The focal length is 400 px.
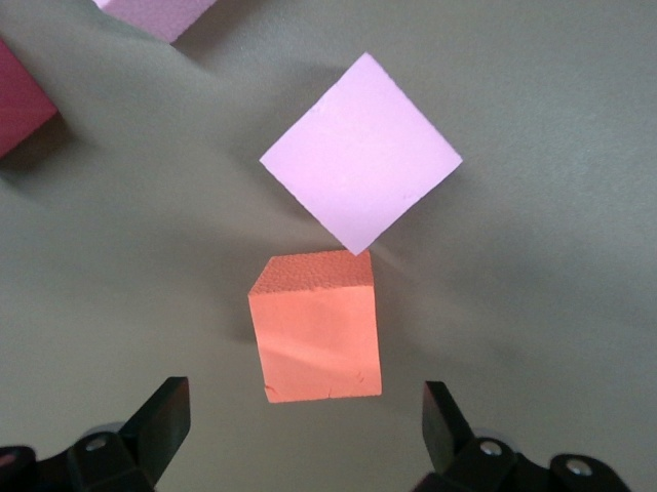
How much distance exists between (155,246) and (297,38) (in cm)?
14.7

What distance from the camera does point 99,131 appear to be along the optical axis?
0.741ft

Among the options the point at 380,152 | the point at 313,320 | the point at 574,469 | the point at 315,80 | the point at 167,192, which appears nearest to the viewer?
the point at 574,469

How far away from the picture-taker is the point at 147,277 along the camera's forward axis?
0.252 metres

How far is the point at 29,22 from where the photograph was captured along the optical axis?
0.211 meters

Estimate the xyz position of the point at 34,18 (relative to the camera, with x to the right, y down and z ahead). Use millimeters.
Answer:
(-158, -123, 210)

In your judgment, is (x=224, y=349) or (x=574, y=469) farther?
(x=224, y=349)

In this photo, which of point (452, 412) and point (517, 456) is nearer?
point (517, 456)

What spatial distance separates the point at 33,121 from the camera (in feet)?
0.701

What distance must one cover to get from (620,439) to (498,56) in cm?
26.6

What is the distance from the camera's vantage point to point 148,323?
262 millimetres

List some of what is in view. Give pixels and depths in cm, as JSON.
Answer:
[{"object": "pink block", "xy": [359, 154], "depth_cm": 16.5}]

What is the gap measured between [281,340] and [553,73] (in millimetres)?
197

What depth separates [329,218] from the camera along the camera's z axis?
173 mm

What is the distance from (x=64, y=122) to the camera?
22.5 cm

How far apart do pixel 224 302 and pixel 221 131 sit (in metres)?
0.106

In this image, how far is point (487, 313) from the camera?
248 mm

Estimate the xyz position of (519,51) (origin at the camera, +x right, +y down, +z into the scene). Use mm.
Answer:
(97, -103, 204)
